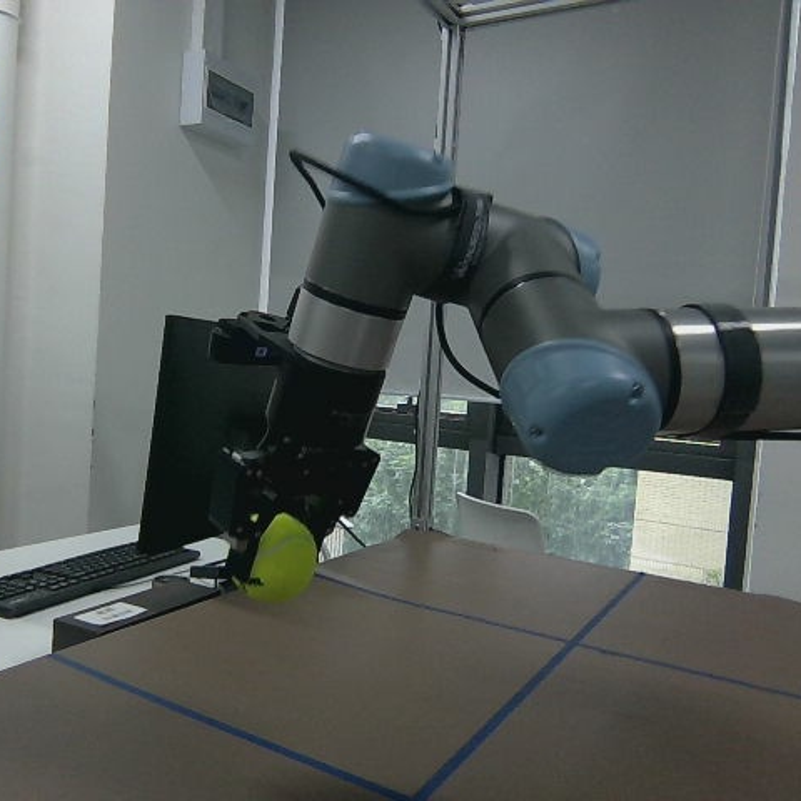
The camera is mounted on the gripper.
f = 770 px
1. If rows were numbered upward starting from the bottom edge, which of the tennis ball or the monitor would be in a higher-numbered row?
the monitor
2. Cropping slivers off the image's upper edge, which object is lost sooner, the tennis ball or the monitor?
the monitor
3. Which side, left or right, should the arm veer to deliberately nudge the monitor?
left
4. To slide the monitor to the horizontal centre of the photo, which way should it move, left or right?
right
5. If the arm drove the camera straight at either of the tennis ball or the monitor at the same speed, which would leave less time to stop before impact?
the tennis ball
